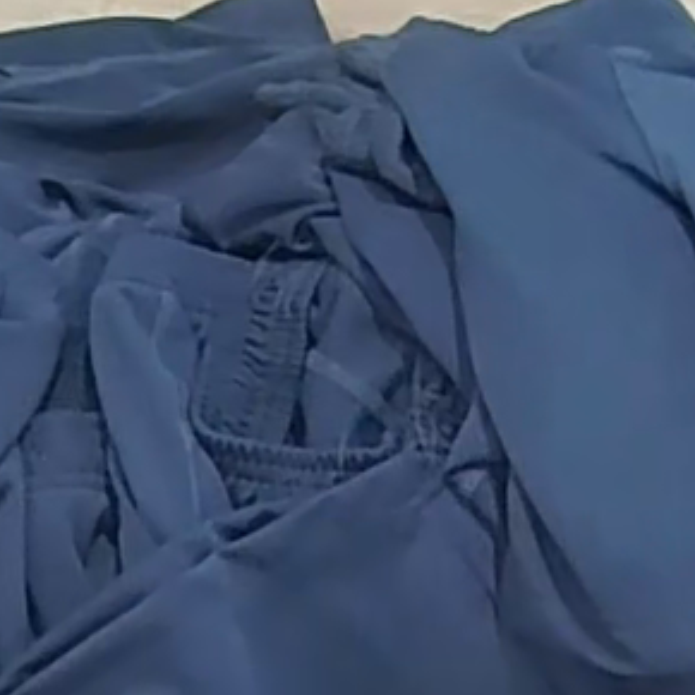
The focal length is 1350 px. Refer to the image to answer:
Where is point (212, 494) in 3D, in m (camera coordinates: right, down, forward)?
(-0.050, 0.054, 0.491)

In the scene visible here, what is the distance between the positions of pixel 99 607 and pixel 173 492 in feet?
0.165

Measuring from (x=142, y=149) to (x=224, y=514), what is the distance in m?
0.307

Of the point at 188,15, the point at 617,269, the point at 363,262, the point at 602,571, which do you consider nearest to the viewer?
the point at 602,571

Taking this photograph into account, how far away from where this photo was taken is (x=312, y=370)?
1.724 ft

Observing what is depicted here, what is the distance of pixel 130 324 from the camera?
1.759 feet

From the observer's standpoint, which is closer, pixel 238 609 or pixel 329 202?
pixel 238 609

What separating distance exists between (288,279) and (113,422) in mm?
98

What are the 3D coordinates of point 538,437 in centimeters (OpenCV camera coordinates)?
(6.5, 3.1, 46.0)

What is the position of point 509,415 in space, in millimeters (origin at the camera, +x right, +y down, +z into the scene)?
(56, 24, 466)

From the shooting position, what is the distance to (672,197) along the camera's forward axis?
492mm

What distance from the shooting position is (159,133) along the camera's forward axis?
738 mm

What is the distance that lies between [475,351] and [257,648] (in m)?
0.130

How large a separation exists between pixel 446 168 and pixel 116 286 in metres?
0.141

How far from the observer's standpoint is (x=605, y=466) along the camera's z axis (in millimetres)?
450

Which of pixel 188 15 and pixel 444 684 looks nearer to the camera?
pixel 444 684

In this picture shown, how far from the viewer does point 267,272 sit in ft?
1.843

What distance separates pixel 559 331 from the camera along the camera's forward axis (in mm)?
479

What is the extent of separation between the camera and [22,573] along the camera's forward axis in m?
0.474

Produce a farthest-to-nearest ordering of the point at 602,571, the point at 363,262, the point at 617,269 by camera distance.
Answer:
the point at 363,262
the point at 617,269
the point at 602,571

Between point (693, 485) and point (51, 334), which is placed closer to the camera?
point (693, 485)

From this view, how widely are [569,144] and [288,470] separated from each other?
0.163 meters

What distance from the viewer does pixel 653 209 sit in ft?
1.613
